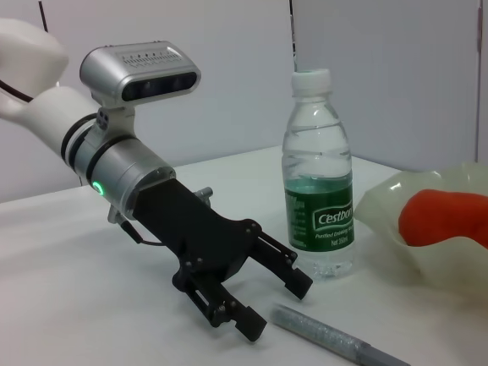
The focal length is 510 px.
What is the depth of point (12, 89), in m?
0.45
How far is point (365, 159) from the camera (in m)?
0.82
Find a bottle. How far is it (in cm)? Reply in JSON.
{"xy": [317, 158], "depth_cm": 41.5}
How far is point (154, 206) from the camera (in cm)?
39.3
